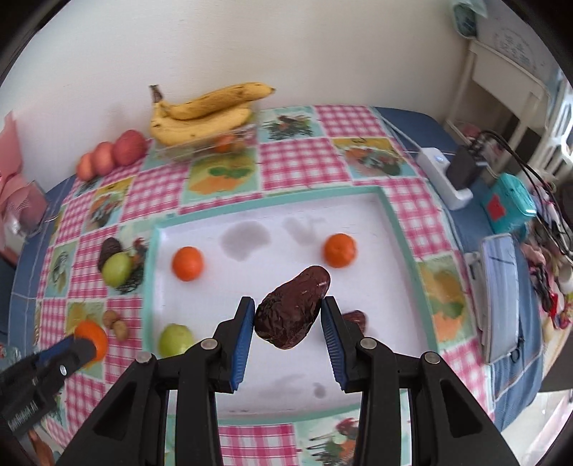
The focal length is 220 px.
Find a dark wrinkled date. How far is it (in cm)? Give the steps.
Pixel: (294, 308)
Edges: (272, 291), (317, 317)
Size in the image = √((317 − 272)² + (317 − 291)²) = 52 px
Physical size ≈ 2.8 cm
Distance from the camera = focal length × physical size / size in the image = 220 × 2.8 / 52 = 11.8 cm
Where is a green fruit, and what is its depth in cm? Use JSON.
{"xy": [176, 339], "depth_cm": 17.5}
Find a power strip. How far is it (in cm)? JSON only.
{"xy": [441, 172], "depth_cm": 27.0}
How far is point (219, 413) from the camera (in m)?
0.170
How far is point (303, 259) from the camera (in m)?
0.241
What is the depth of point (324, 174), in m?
0.292
